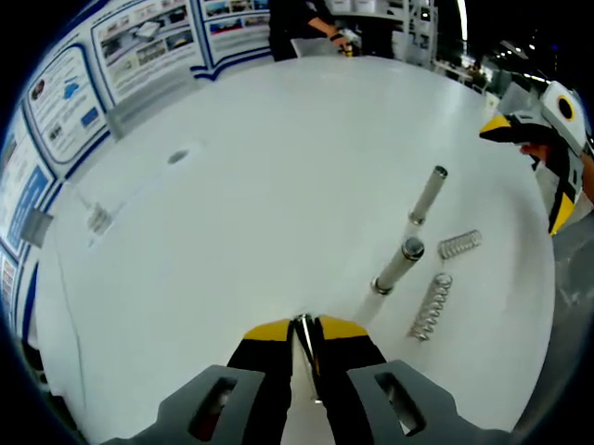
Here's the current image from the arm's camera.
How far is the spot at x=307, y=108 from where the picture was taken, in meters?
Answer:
0.306 meters
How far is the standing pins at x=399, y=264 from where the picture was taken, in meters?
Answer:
0.090 meters
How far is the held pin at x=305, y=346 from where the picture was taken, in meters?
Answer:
0.109 meters
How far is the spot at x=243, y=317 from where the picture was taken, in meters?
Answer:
0.125 meters
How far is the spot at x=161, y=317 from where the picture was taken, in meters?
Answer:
0.124 meters
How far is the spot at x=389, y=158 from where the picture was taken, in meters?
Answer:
0.208 meters
